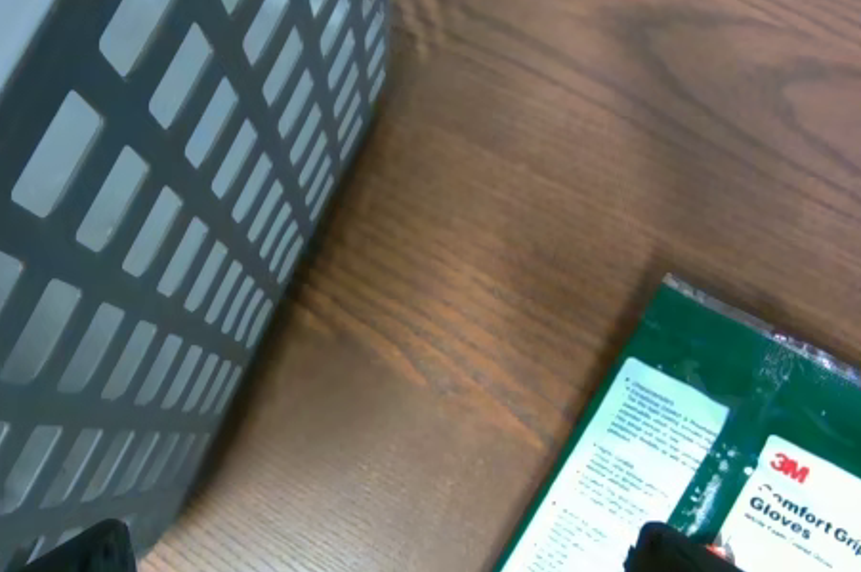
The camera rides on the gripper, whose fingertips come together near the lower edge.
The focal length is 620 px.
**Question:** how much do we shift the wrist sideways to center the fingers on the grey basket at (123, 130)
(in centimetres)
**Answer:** left by 6.3

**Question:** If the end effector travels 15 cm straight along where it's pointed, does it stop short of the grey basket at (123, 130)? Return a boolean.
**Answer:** false

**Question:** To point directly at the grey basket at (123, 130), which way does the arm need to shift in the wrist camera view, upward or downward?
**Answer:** up

